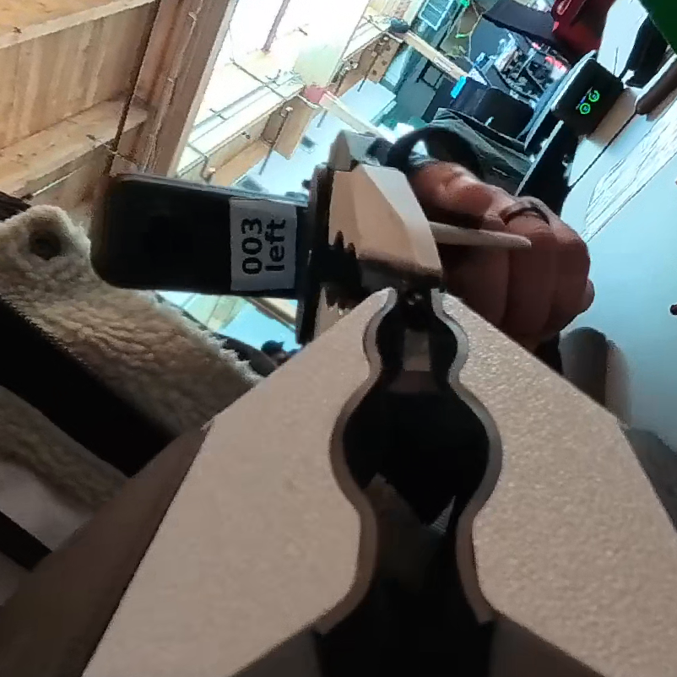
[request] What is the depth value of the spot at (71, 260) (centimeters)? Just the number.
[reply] 31.5
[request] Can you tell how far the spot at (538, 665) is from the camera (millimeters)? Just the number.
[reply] 63
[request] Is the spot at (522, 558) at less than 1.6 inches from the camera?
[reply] No
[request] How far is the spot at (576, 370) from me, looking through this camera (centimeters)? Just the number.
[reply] 38.3
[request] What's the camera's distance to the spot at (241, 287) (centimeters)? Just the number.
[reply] 29.9
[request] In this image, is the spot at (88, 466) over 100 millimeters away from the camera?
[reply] Yes
